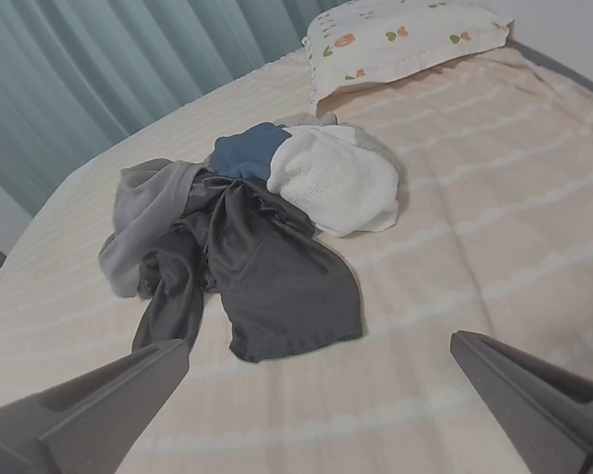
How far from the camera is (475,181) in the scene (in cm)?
29.9

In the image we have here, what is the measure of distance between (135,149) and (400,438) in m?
1.22

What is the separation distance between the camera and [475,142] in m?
0.33

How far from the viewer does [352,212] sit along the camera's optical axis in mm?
308

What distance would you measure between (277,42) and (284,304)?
1391 millimetres

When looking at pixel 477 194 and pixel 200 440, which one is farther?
pixel 477 194

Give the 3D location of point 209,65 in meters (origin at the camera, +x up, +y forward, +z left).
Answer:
(0.878, 1.310, 0.470)

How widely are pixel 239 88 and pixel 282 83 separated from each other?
245 mm

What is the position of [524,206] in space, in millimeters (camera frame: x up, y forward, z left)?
(25, 252, -242)

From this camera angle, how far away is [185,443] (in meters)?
0.26

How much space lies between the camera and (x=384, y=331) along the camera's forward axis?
0.825 ft

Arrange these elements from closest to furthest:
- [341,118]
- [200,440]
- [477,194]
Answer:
1. [200,440]
2. [477,194]
3. [341,118]

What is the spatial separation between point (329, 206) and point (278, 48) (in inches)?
51.67

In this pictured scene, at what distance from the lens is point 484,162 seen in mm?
308

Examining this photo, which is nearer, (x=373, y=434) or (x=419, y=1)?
(x=373, y=434)

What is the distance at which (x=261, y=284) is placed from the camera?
30.9cm

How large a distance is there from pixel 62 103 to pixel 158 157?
4.377 ft

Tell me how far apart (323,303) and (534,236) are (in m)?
0.22

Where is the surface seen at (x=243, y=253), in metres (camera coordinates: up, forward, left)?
(-0.019, 0.321, 0.060)

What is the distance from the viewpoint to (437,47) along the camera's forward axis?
443mm

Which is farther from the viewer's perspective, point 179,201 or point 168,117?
point 168,117

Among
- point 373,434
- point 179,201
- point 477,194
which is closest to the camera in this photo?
point 373,434

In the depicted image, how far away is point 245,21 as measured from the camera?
1.15 metres
